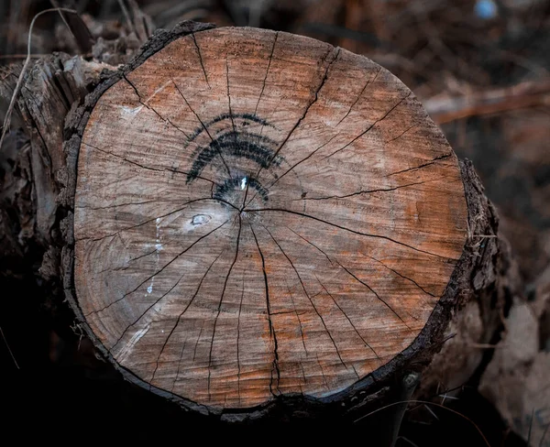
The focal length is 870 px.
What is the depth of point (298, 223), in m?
0.645
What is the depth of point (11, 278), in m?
0.804
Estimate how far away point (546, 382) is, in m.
0.860
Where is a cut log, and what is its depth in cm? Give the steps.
Location: (261, 218)
Edge pixels: (77, 248), (462, 185)
Span in pixels = sqrt((462 - 77)^2 + (248 - 185)^2) = 390 px
Real span ≈ 29.0 cm
Depth = focal length * real span / span in pixels = 870 * 29.0 / 390 = 64.7 cm
